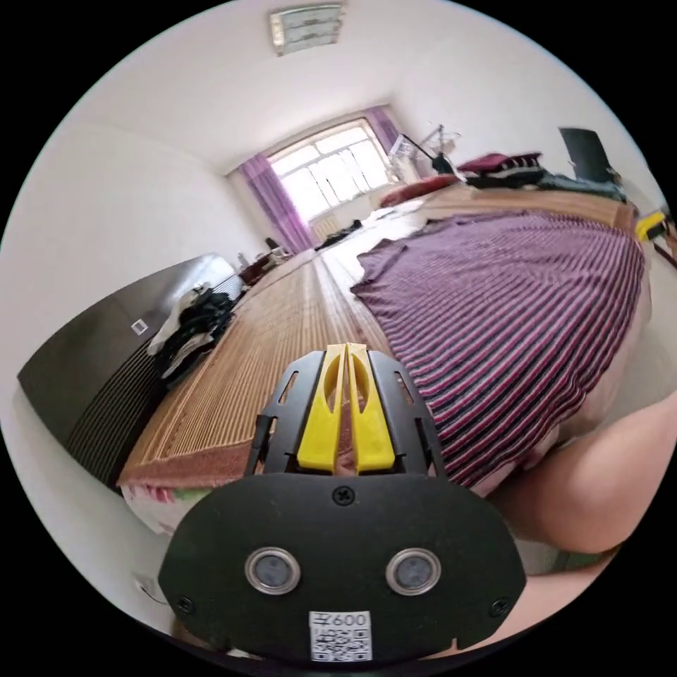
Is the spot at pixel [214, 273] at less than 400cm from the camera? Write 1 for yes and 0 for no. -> 1
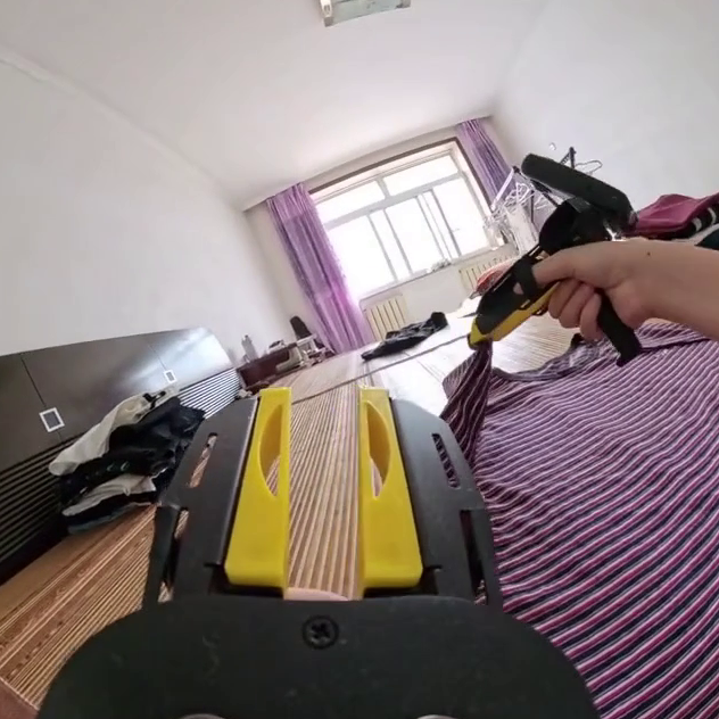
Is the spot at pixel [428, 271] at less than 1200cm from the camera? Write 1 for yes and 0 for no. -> 1
